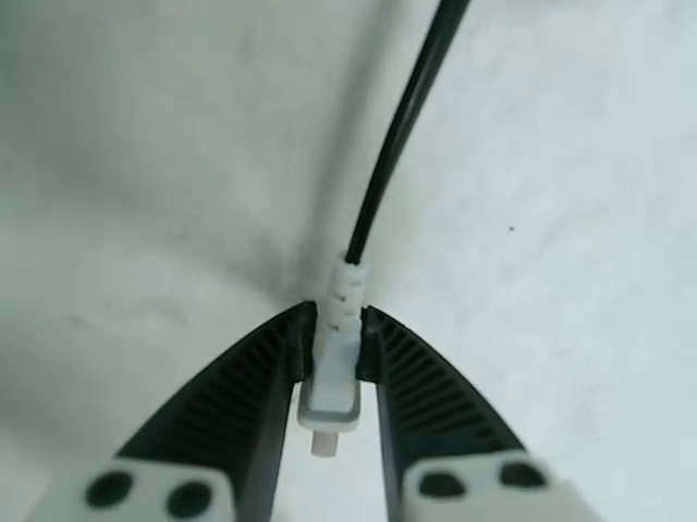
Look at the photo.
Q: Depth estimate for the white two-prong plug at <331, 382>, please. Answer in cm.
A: 13.0 centimeters
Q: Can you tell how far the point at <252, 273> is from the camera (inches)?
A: 5.6 inches
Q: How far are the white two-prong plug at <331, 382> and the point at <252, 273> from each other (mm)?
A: 39 millimeters
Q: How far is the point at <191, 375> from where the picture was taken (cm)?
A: 16.4 centimeters
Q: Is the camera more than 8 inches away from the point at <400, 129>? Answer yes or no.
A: no
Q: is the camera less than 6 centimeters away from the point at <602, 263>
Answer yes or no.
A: no
